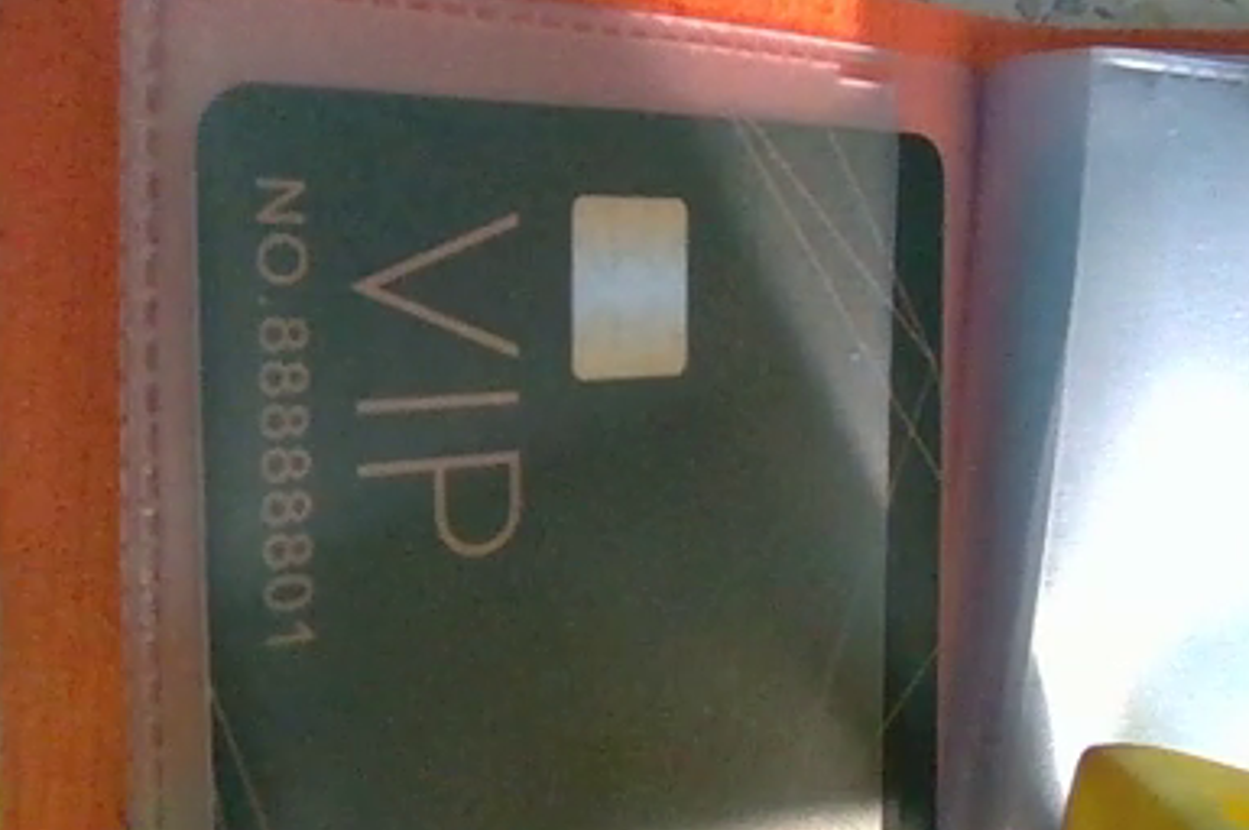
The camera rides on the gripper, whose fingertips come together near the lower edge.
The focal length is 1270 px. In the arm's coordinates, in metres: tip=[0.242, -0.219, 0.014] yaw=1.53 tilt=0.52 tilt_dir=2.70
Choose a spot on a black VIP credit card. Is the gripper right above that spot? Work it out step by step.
Black VIP credit card: pixel (575, 400)
Where the gripper would land: (604, 815)
Offset right in the picture ~ -0.005 m
Offset up in the picture ~ 0.031 m
Picture right, in the arm's axes = (cos(yaw), sin(yaw)) = (cos(1.53), sin(1.53)) = (0.041, 0.999)
Picture up, in the arm's axes = (-sin(yaw), cos(yaw)) = (-0.999, 0.041)
Move = offset right * picture right + offset up * picture up = -0.005 * (0.041, 0.999) + 0.031 * (-0.999, 0.041) = (-0.031, -0.004) m
Target = tip + move = (0.242, -0.219) + (-0.031, -0.004) = (0.211, -0.223) m
Length of the move = sqrt((-0.031)**2 + (-0.004)**2) = 0.031 m
Lined up (within 0.02 m)? 0.031 >= 0.02, so no
